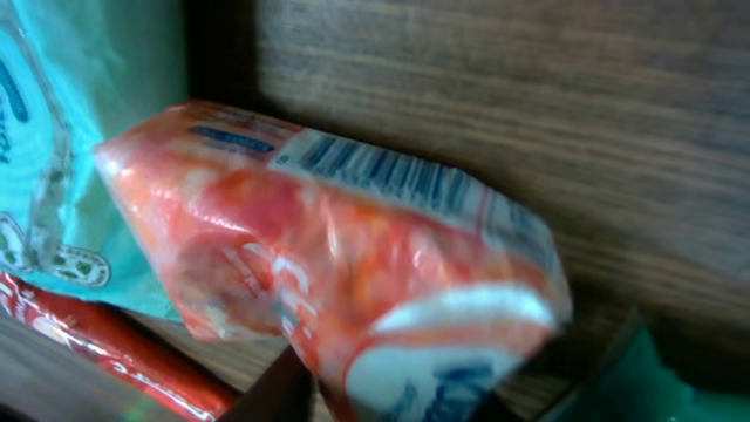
Compared with the jaws, is the teal wipes pack on the left or the right? Left
